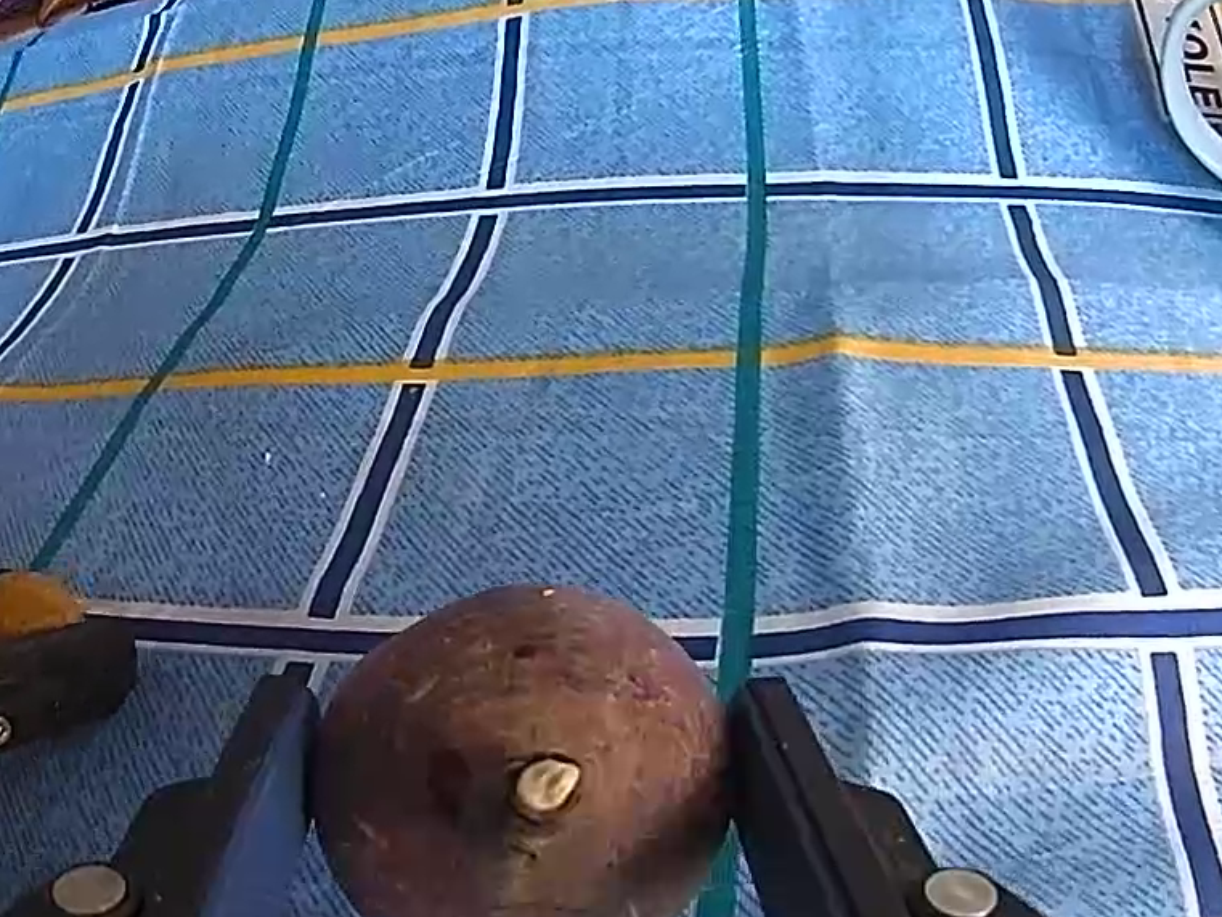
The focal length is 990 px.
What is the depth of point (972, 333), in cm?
21.1
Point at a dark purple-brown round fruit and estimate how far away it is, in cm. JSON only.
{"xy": [517, 784], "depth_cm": 8.9}
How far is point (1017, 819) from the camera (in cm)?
12.6
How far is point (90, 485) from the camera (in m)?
0.229
